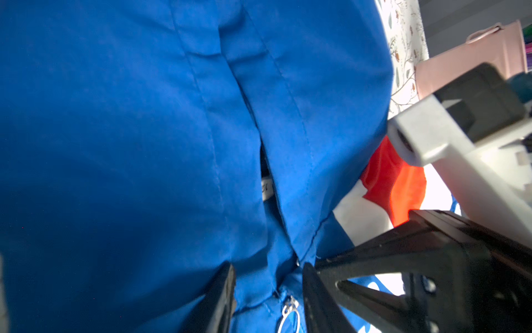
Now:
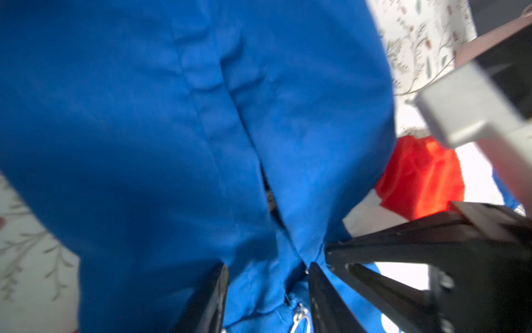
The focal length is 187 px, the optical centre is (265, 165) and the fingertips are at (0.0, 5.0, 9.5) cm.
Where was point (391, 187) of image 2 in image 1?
[374, 179]
